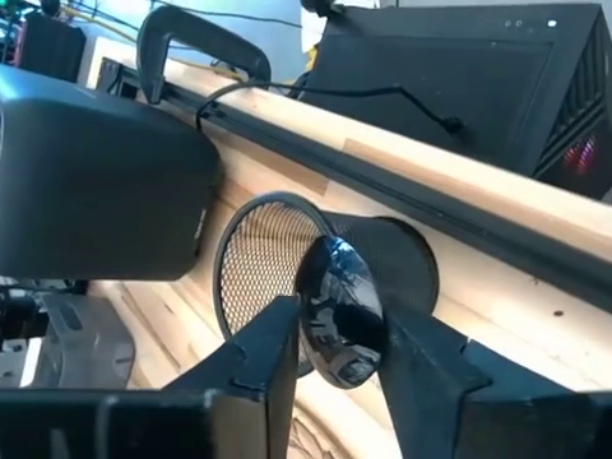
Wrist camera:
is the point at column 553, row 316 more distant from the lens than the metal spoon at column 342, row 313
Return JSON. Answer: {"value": true}
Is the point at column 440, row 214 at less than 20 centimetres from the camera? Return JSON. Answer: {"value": false}
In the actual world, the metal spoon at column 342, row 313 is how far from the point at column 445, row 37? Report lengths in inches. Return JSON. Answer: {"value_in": 28.5}
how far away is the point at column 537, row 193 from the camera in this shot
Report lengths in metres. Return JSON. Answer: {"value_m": 0.215}
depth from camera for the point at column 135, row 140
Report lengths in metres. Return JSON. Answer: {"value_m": 0.311}
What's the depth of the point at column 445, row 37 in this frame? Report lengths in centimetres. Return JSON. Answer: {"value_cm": 69.8}
